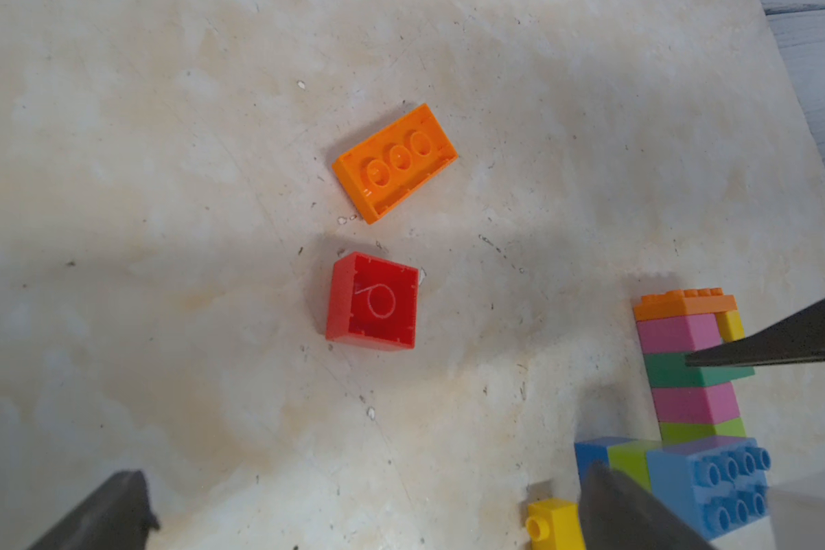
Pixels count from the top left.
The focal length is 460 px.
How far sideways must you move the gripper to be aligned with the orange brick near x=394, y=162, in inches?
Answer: right: 0.7 in
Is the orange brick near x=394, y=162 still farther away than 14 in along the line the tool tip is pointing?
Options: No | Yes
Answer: No
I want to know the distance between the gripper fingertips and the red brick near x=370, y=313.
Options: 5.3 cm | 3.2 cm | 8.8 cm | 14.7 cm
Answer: 8.8 cm
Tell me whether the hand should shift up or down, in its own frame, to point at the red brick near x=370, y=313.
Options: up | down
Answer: down
